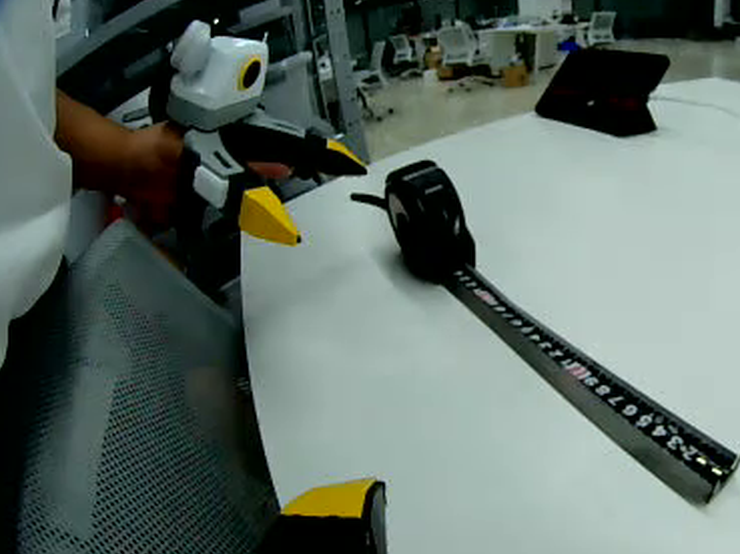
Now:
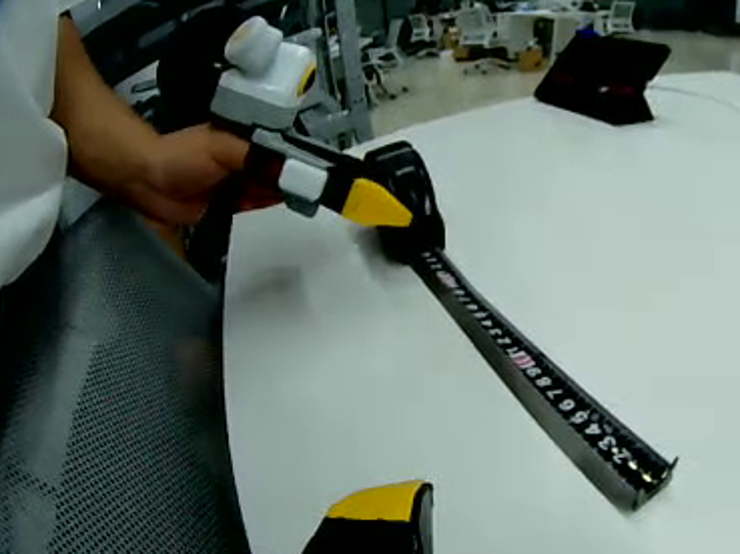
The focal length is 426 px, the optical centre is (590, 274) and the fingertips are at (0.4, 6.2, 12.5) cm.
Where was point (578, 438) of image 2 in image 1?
[646, 440]
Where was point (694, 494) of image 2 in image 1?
out of view
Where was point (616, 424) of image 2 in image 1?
[681, 424]
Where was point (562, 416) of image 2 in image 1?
[627, 421]
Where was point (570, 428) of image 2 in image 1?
[637, 431]
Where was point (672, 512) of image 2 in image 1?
[739, 502]
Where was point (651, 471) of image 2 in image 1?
[719, 464]
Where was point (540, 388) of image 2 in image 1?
[601, 396]
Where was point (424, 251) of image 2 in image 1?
[456, 270]
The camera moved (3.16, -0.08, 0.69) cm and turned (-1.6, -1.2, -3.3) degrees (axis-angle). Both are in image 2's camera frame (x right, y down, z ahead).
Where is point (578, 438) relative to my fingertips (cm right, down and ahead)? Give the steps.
In image 1: (646, 440)
Lens distortion: small
Corrected for the turn = (646, 440) rotated by (1.6, 1.2, 3.3) degrees = (645, 430)
Disparity in x = 645 - 578 = 67 px
Pixels from centre = 645 - 590 = 55 px
Depth = (focal length * move right - pixels from centre * move ahead) / disparity = (426 * 3.16 - 55 * 0.69) / 67 = (1346.16 - 37.95) / 67 = 1308.21 / 67 = 19.5 cm
Right of the camera ≈ -0.6 cm
Down from the camera ≈ 8.0 cm
From the fingertips = (right, down, depth) - fingertips = (-0.6, 8.0, 19.5) - (0.4, 6.2, 12.5) = (-1.0, 1.8, 7.0) cm
If I closed now, would that point be between the fingertips? no
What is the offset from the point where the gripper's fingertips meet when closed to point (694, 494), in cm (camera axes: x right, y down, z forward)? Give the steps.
In image 1: out of view, so can't triangulate
Estimated depth ≈ 17.7 cm
Right of the camera ≈ 4.9 cm
Down from the camera ≈ 10.4 cm
From the fingertips = (right, down, depth) - fingertips = (4.9, 10.4, 17.7) - (0.4, 6.2, 12.5) = (4.5, 4.2, 5.2) cm
If I closed now, would that point be between the fingertips? no
